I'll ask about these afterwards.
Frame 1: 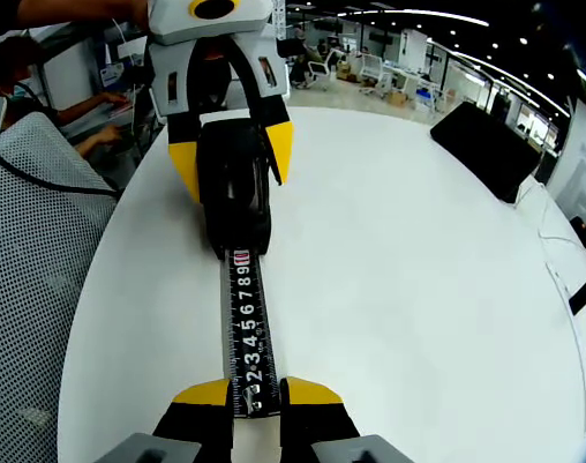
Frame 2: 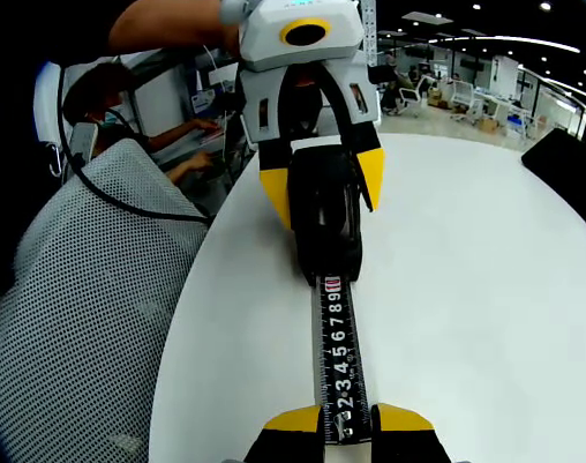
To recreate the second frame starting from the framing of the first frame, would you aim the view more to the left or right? left
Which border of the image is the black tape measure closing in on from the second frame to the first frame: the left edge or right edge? left edge
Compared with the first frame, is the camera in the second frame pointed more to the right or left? left
